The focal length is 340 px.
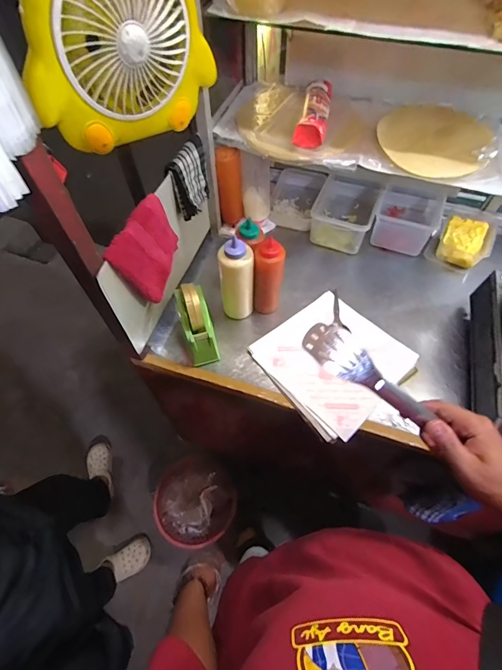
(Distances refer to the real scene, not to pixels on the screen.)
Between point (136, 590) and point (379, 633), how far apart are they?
4.603ft

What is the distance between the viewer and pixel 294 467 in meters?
1.32

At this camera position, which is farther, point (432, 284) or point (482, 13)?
point (432, 284)

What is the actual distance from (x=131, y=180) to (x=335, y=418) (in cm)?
95.7

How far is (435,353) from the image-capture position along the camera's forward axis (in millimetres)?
723

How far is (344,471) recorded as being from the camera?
1.19 m

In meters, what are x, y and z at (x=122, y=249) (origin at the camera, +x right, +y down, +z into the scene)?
(-0.202, -0.134, 0.538)

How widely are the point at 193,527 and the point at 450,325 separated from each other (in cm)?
111.0

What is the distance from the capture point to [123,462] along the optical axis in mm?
1618

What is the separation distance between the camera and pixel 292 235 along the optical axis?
91.1cm

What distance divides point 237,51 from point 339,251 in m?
0.51

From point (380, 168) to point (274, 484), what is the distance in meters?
1.18

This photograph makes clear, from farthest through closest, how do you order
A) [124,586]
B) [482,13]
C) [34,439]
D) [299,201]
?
[34,439] → [124,586] → [299,201] → [482,13]

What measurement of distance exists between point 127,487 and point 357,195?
59.56 inches

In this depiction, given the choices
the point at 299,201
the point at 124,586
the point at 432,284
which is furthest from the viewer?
the point at 124,586

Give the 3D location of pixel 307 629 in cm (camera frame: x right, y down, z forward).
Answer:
(4.1, 21.3, 24.8)

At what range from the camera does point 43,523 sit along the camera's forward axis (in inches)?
28.01

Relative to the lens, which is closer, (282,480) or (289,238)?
(289,238)

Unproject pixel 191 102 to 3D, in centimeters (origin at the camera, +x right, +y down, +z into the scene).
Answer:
(-9.8, -38.1, 56.1)

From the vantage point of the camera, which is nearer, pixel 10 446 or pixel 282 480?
pixel 282 480

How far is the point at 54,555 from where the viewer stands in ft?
2.30

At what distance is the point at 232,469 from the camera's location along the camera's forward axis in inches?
54.22

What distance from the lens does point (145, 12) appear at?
16.98 inches
